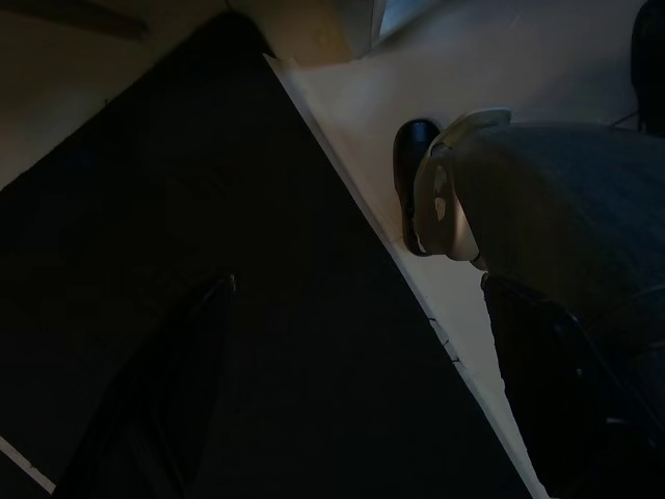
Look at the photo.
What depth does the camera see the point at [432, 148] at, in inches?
11.8 inches
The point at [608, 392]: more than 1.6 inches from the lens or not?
yes
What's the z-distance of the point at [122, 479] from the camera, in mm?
62 millimetres
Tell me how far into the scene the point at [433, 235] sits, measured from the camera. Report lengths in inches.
11.9 inches
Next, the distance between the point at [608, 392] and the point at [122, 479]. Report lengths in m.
0.075 metres
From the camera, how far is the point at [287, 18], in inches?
20.9 inches
